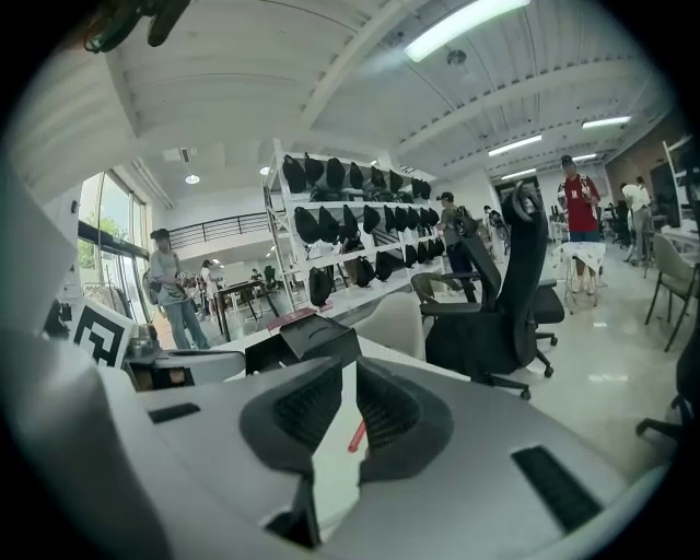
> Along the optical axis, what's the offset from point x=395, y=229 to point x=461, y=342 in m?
-1.00
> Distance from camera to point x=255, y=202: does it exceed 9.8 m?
No
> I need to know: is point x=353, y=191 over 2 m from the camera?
No
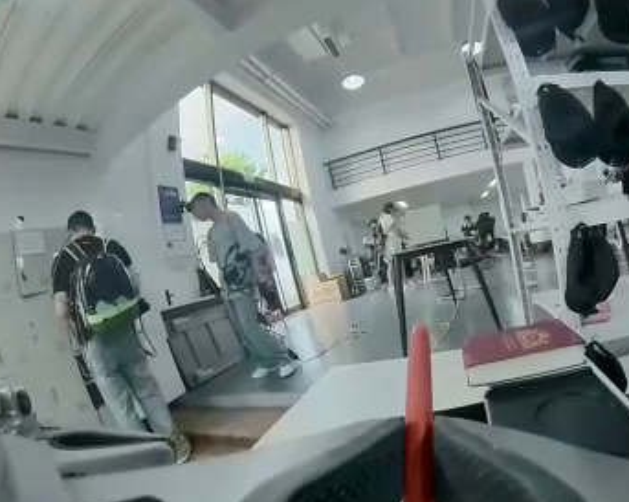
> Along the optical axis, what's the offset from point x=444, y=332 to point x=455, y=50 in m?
2.79
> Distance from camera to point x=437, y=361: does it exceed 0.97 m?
No
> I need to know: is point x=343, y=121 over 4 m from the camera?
Yes
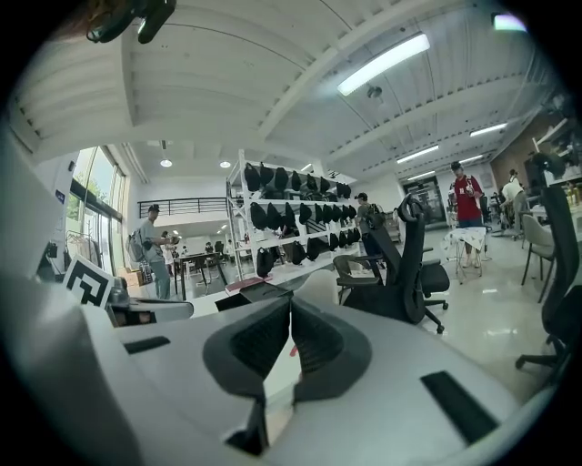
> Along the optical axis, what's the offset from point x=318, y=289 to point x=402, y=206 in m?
-0.18
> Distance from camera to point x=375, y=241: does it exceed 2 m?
No
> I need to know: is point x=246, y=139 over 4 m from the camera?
No
